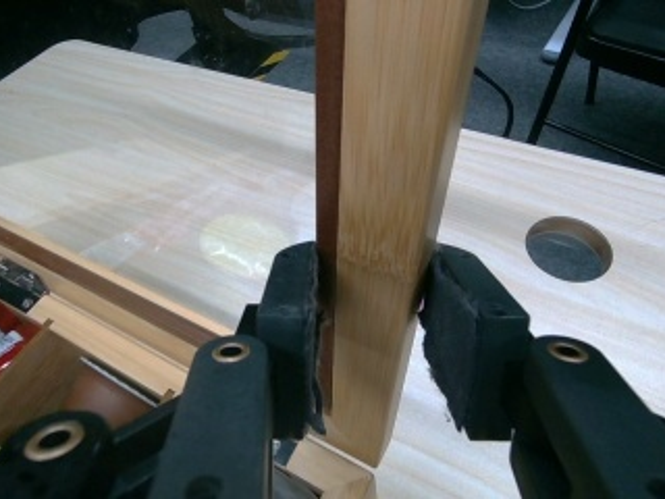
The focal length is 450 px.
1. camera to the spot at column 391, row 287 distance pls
87 millimeters
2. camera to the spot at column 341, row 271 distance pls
90 millimeters
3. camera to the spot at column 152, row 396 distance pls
182 millimeters
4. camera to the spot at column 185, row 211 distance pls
327 millimeters
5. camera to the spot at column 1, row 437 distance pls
187 millimeters
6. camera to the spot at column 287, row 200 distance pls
323 millimeters
